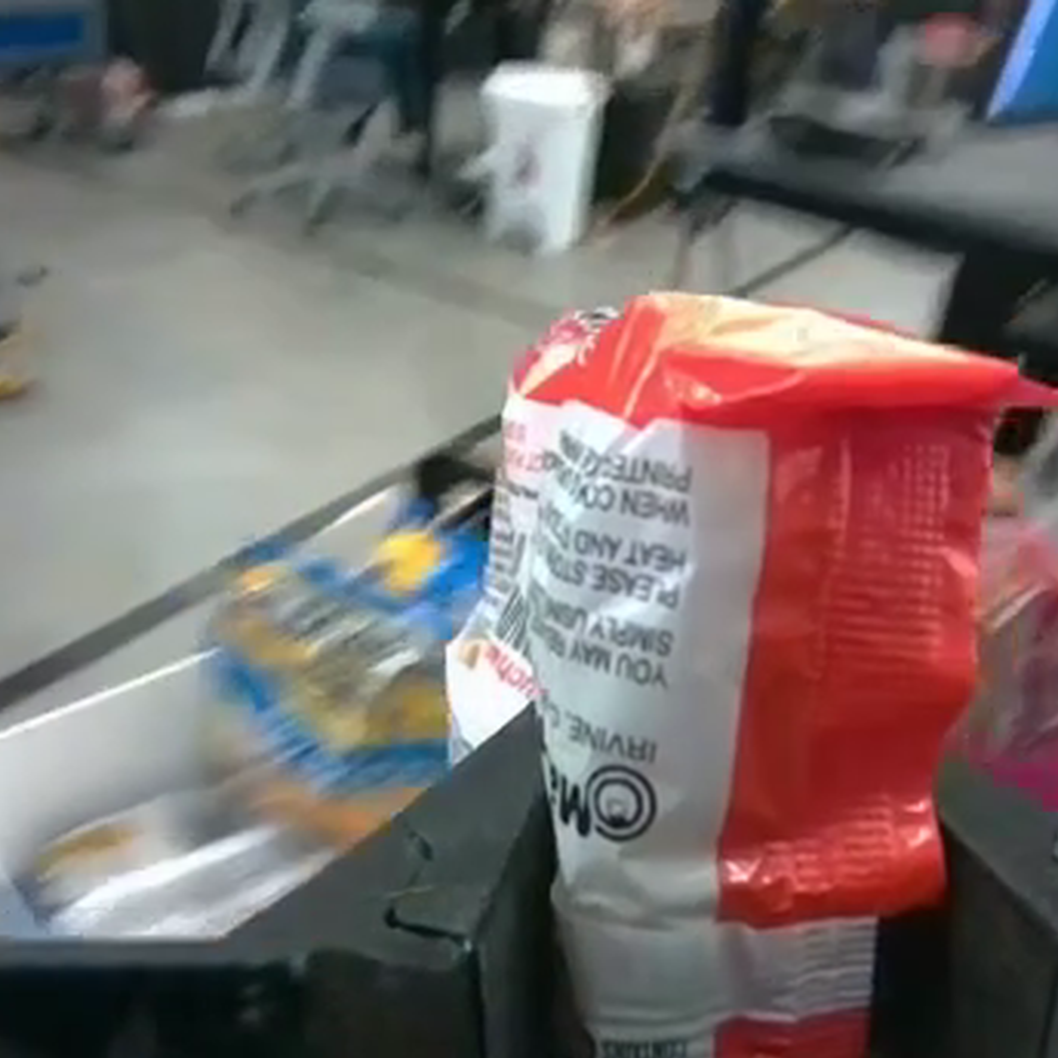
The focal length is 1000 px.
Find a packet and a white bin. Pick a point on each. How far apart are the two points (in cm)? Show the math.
Packet: at (745, 564), depth ≈ 6.8 cm
White bin: at (542, 96), depth ≈ 378.9 cm
Gap in the image plane ≈ 179.7 cm
Depth gap = 378.9 - 6.8 = 372.1 cm
Straight-line distance = √(gap in the image plane² + depth gap²) = √(179.7² + 372.1²) = 413.2 cm
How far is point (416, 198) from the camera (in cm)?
443.4
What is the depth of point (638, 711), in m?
0.070
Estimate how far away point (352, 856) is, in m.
0.069
